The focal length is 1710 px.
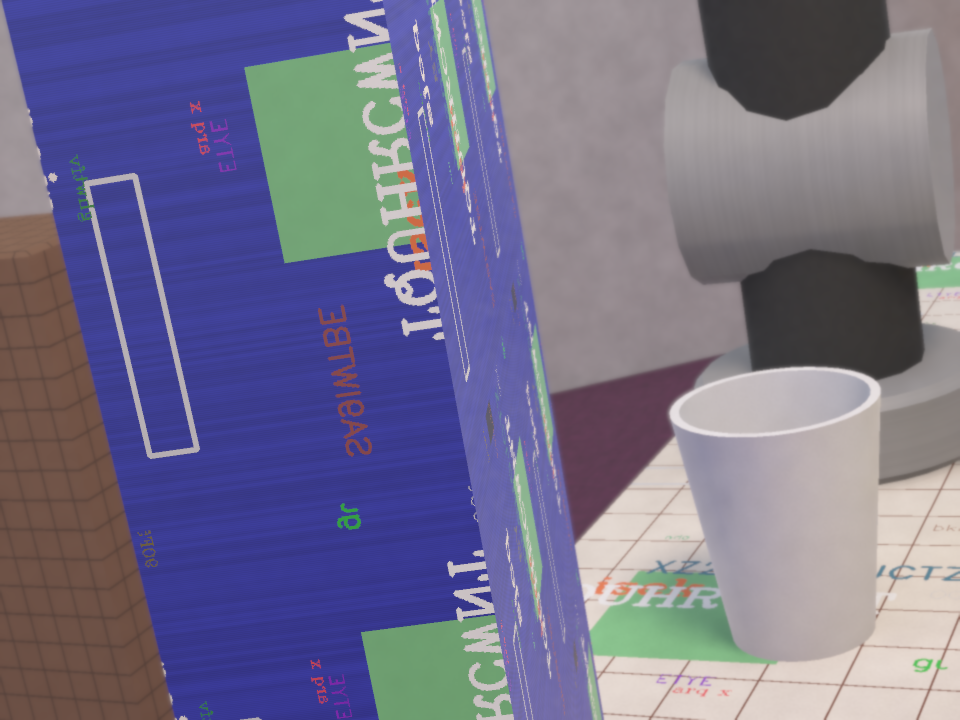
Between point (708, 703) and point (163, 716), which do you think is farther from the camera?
point (163, 716)

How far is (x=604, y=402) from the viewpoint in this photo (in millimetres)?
3159

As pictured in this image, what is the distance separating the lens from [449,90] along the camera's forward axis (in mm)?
326

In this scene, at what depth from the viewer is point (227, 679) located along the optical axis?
284 millimetres

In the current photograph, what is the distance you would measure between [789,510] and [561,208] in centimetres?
269.4

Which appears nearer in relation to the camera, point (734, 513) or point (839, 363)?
point (734, 513)

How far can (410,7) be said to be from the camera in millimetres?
284

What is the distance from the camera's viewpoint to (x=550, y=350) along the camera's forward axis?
3.250 meters

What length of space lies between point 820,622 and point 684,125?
22.0 cm

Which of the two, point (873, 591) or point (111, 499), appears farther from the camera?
point (111, 499)

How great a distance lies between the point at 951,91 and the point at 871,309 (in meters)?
2.786

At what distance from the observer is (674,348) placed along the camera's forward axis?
3304 millimetres

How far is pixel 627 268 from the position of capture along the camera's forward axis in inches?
127.80

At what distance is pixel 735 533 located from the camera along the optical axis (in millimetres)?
529

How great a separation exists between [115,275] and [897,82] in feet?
1.442

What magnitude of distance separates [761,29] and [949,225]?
117 millimetres

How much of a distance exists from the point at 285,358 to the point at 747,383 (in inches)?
12.71

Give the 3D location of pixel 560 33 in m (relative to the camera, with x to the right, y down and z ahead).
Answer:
(0.147, -0.595, 3.115)

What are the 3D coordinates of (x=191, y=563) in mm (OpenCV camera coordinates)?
(-47, 33, 279)

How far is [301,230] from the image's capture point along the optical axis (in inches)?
10.32

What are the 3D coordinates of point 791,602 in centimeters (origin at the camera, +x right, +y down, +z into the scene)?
(9.7, 7.5, 53.0)

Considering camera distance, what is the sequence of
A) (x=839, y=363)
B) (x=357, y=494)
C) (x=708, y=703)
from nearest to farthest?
(x=357, y=494) → (x=708, y=703) → (x=839, y=363)

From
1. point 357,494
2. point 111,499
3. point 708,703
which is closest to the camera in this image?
point 357,494
